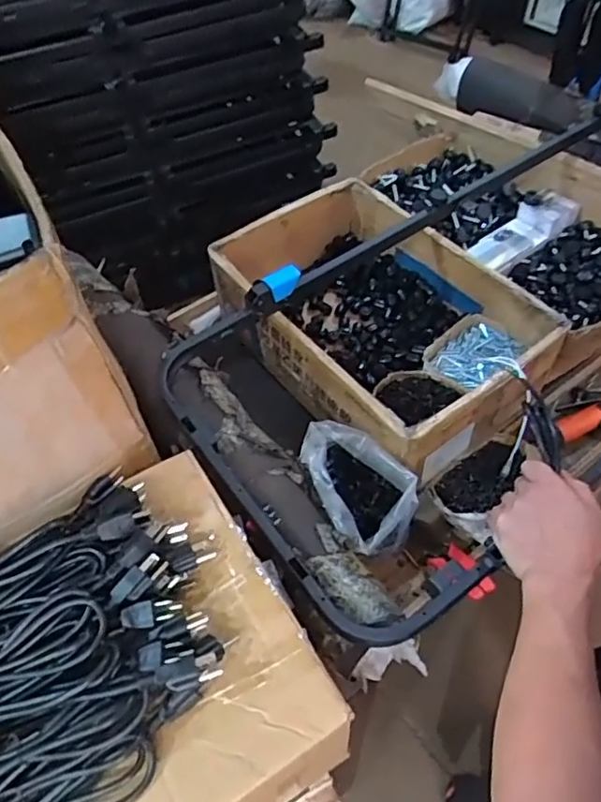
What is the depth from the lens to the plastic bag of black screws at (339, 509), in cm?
83.3
